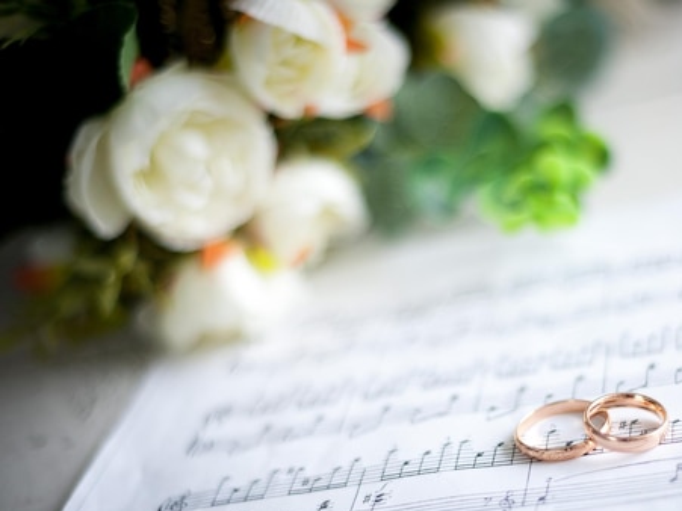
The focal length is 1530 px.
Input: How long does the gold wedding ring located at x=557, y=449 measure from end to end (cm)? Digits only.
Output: 2.4
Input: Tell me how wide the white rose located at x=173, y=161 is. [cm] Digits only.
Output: 6.1
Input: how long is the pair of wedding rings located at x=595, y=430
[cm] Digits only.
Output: 3.8
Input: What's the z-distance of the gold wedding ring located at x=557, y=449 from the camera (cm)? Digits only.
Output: 38.6
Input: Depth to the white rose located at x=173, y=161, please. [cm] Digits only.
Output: 43.3
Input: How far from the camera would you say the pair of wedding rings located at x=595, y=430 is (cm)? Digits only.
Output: 38.2
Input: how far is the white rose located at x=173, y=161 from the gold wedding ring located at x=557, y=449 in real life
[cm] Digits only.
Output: 13.9
